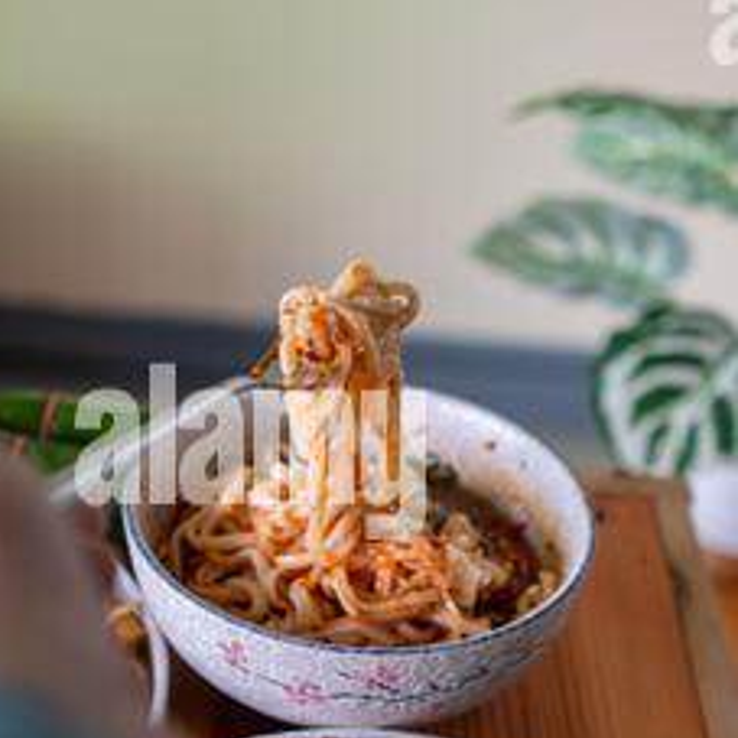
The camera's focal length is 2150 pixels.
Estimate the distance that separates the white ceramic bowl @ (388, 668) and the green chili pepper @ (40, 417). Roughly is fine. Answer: Approximately 169 mm
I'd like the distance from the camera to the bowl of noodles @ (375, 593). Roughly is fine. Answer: Approximately 720 mm
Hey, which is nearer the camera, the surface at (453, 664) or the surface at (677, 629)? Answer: The surface at (453, 664)
